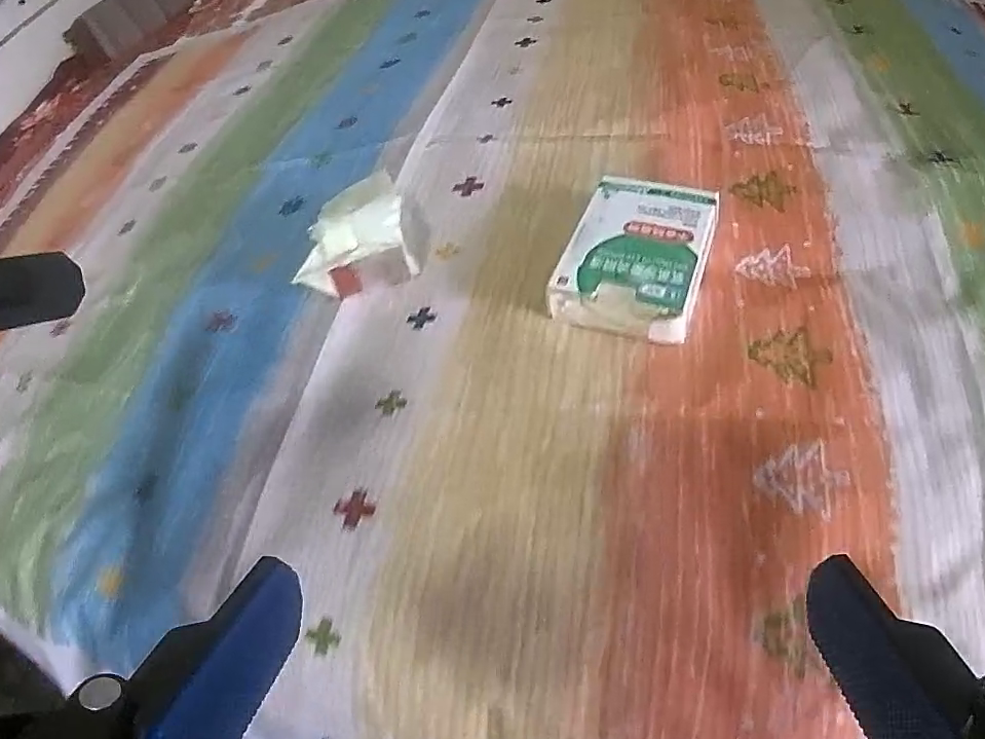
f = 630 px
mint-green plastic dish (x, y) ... Can't see any mint-green plastic dish.
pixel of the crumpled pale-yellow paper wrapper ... <360, 238>
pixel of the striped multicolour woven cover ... <765, 459>
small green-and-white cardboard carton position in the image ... <637, 259>
